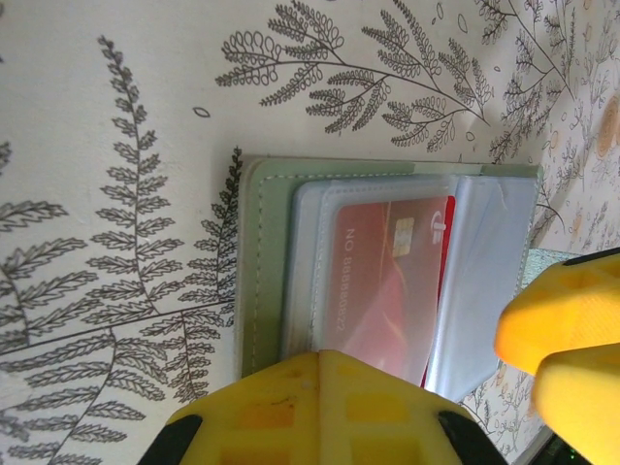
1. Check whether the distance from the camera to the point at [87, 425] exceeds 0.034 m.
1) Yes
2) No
1) Yes
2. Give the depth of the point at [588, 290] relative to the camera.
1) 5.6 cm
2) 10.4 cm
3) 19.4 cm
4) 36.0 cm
2) 10.4 cm
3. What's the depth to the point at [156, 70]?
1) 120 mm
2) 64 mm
2) 64 mm
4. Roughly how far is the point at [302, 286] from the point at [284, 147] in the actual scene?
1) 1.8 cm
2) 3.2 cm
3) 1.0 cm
2) 3.2 cm
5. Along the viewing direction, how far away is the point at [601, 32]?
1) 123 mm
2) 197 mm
2) 197 mm
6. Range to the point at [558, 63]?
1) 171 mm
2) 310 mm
1) 171 mm
